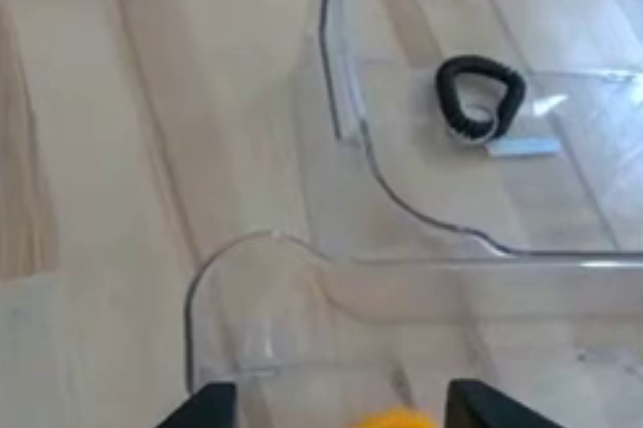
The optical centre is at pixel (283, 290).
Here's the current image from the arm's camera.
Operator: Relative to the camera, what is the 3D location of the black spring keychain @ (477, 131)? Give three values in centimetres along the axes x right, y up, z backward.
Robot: [10.2, 7.6, -43.4]
